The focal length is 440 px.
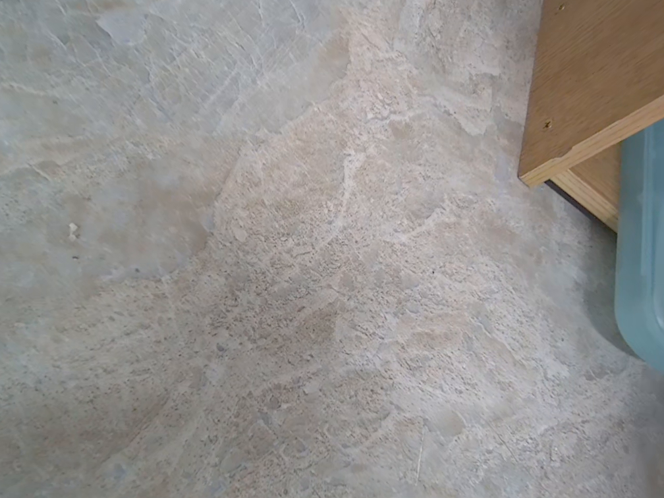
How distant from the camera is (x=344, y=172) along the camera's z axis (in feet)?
0.668

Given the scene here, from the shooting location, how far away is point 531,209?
0.848 feet

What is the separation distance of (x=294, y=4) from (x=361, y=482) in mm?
200

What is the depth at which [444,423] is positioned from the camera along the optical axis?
0.190 m

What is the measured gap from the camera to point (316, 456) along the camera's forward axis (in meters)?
0.159

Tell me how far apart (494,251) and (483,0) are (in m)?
0.157

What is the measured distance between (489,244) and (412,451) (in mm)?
110

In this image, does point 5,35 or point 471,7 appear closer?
point 5,35

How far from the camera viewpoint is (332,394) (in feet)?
0.557

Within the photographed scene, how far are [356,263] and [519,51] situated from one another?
0.193 metres

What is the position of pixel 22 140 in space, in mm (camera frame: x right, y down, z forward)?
(-101, -32, 146)

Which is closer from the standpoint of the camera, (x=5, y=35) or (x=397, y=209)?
(x=5, y=35)

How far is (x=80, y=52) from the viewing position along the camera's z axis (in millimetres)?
164

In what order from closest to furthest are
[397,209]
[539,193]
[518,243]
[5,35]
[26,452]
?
[26,452] → [5,35] → [397,209] → [518,243] → [539,193]

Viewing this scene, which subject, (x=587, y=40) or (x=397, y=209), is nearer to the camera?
(x=397, y=209)

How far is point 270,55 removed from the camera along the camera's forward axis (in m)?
0.203

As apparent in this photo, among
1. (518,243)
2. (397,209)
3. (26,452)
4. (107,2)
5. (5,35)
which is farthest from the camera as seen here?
(518,243)

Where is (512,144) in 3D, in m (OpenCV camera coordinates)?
(0.105, -0.055, 0.267)

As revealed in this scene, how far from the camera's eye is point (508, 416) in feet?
0.681

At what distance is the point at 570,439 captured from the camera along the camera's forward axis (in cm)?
22.3

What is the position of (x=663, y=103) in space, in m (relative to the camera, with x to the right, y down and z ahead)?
(0.144, -0.058, 0.202)

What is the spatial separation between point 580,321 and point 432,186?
117 mm

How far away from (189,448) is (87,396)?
3.5cm
